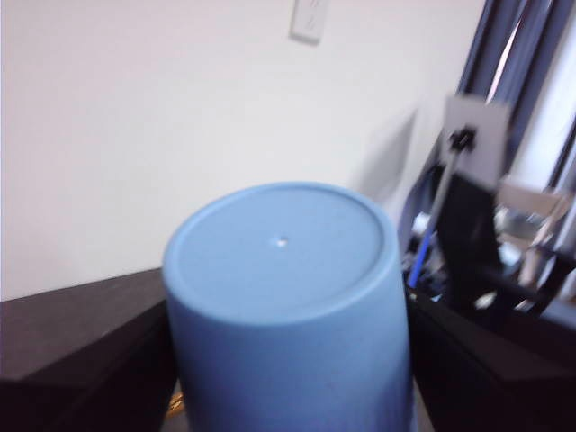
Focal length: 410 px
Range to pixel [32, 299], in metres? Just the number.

0.647

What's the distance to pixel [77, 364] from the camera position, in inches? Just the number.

3.3

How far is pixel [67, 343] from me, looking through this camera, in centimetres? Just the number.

57.6

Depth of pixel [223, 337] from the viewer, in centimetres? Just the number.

8.2

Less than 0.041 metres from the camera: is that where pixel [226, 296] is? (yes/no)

No

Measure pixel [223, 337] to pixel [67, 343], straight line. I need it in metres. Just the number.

0.601

